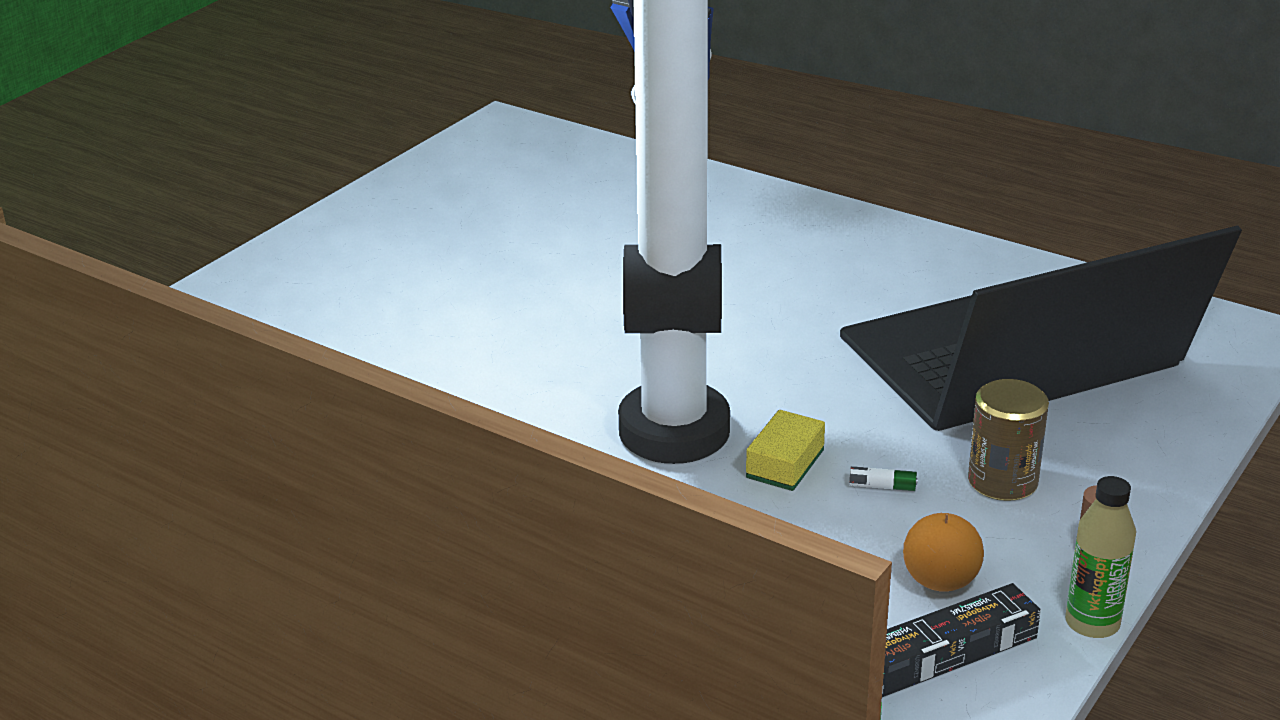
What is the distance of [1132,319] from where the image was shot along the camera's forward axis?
193.8 centimetres

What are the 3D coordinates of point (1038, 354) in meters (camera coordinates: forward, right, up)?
(1.914, 0.436, 0.006)

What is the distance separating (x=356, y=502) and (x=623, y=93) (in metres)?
3.740

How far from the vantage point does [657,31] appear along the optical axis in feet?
5.578

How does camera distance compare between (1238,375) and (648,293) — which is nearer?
(648,293)

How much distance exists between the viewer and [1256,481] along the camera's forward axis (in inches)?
130.04

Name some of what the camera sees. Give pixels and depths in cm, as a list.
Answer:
- laptop (1049, 328): 188.6 cm
- box (958, 636): 160.4 cm

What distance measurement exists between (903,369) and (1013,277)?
0.287 metres

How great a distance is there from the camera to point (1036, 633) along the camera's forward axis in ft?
5.414

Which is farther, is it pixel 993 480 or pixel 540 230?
pixel 540 230

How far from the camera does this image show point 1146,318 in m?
1.948

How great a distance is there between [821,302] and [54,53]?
11.478 feet

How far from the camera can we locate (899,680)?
5.216ft

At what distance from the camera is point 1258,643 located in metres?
2.923

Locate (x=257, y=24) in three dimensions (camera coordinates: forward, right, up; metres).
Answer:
(5.365, -1.174, 1.030)

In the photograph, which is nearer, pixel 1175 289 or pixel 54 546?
pixel 54 546

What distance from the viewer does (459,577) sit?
3.959ft

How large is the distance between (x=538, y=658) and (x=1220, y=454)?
0.996m
